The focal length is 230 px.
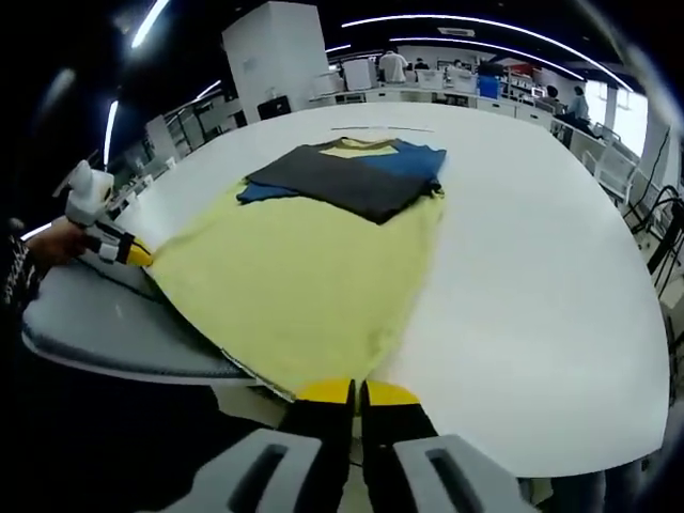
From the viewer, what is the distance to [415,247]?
186 millimetres

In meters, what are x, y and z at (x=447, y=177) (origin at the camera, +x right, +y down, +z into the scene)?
(0.127, -0.132, 0.268)

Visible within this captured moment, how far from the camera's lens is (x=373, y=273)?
17.1cm

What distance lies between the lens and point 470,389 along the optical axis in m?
0.108

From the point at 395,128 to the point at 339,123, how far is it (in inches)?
9.10

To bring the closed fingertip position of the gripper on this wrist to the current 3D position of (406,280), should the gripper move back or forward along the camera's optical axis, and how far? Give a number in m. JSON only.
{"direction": "forward", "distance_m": 0.035}

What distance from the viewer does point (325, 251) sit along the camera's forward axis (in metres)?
0.193

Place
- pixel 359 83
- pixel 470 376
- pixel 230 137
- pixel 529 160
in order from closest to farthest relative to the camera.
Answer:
pixel 470 376, pixel 529 160, pixel 230 137, pixel 359 83

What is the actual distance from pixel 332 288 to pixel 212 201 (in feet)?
1.144

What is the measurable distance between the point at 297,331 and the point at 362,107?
40.60 inches

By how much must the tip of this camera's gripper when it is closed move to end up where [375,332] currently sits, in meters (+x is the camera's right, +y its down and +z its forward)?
(0.003, -0.019, 0.010)

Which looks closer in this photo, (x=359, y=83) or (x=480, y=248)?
(x=480, y=248)

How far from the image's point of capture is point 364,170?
29.2cm

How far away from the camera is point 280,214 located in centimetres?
24.9

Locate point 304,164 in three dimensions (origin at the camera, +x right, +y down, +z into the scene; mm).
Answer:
(-84, -186, 341)

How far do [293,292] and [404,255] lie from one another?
93 millimetres

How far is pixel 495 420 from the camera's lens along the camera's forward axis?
9.1cm

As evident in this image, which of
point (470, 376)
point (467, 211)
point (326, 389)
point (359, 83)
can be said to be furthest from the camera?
point (359, 83)

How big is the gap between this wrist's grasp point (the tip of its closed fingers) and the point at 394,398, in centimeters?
4.2

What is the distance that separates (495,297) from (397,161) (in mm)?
245

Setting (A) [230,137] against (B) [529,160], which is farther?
(A) [230,137]

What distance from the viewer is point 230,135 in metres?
1.152

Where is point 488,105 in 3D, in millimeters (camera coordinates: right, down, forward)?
(1279, -1604, 1386)

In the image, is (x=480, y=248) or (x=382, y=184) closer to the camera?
(x=480, y=248)

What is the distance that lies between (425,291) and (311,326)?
0.085 metres

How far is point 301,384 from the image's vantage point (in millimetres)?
119

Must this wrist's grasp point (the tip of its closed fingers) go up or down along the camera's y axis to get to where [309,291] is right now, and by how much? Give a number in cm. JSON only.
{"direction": "up", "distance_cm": 4.3}
